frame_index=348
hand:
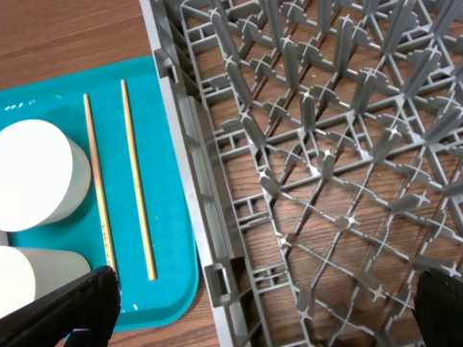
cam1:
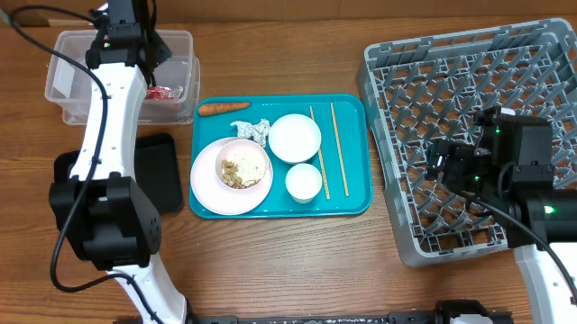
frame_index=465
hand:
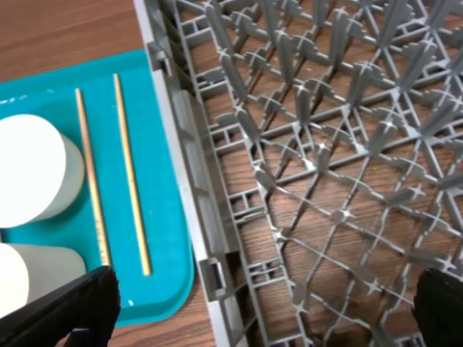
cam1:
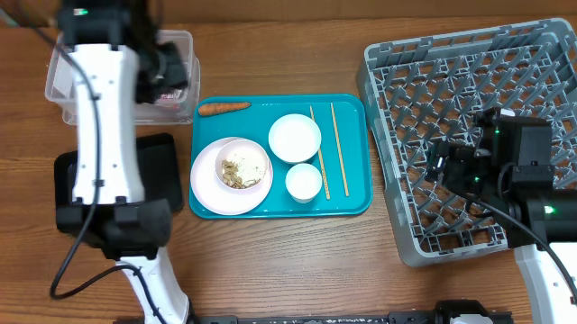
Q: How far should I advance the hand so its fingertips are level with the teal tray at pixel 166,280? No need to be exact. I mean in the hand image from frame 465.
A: Approximately 176 mm
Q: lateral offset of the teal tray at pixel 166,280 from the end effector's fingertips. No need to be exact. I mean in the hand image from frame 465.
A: 105 mm left
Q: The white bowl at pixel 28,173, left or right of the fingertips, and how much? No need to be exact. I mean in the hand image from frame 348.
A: 252 mm left
